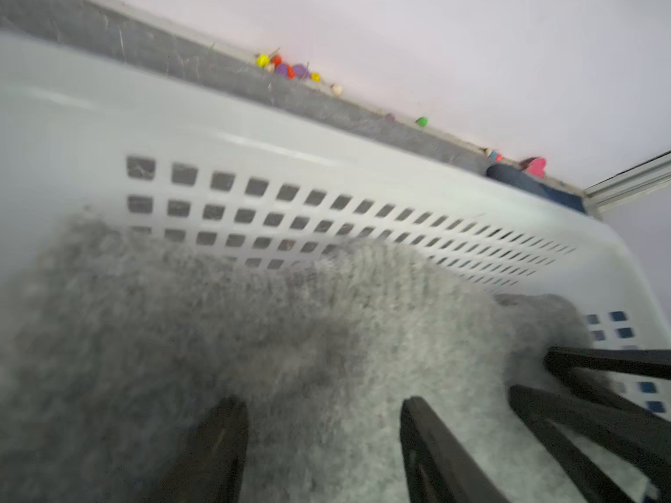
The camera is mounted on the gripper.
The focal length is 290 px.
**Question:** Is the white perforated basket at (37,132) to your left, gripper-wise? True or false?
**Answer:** True

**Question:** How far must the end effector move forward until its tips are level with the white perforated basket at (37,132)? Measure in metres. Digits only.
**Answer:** 0.009

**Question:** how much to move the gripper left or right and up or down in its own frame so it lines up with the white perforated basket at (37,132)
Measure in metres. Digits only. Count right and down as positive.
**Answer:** -0.064, -0.079

